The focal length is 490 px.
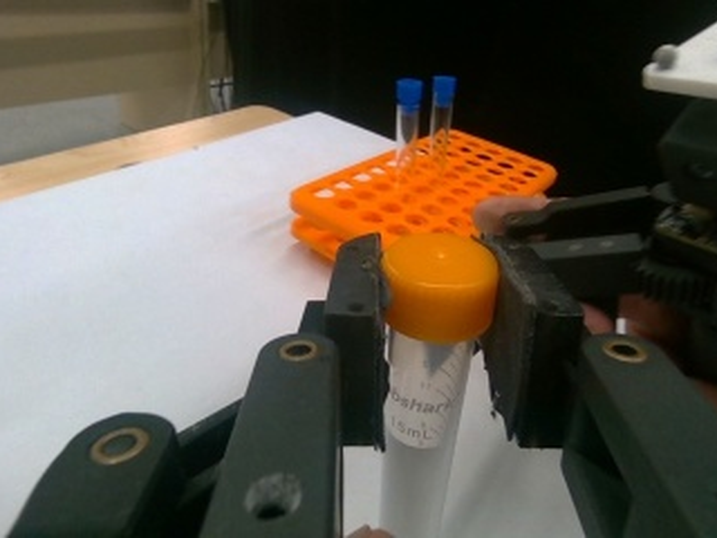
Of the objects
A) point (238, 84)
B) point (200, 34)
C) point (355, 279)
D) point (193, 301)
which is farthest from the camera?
point (200, 34)

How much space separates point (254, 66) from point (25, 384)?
1.334 metres

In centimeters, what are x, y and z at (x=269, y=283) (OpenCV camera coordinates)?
(-6.0, 1.0, 33.6)

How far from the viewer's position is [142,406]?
0.802ft

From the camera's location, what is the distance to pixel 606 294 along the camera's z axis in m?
0.165

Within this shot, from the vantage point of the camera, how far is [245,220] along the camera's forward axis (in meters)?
0.397

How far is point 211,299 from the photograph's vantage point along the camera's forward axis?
0.316 meters

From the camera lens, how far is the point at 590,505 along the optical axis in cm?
6.5

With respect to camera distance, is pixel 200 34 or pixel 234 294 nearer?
pixel 234 294

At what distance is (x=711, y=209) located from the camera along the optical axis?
0.490 feet

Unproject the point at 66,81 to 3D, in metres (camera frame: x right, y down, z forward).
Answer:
(-0.873, -0.560, 1.485)

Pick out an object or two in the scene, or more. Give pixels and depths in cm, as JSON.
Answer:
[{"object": "orange cap", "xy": [440, 288], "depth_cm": 8.7}]

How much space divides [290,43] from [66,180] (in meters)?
1.102

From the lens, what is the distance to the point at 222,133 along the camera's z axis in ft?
1.915

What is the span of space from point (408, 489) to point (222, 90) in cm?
194.2

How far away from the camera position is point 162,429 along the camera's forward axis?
0.203 feet

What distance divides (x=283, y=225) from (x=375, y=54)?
1.019 m

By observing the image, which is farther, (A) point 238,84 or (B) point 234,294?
(A) point 238,84
